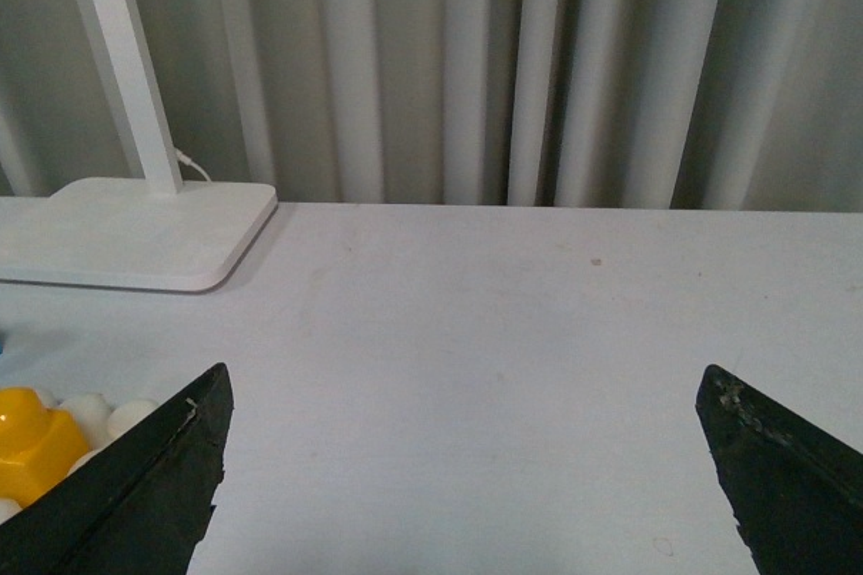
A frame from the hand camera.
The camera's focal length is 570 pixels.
### Need depth of the yellow block seen at (14, 447) from the camera. Report lengths in cm.
22.6cm

### Which side of the fingers is the yellow block seen at (14, 447) on, and how far over? Report lengths in cm.
Left by 16.6cm

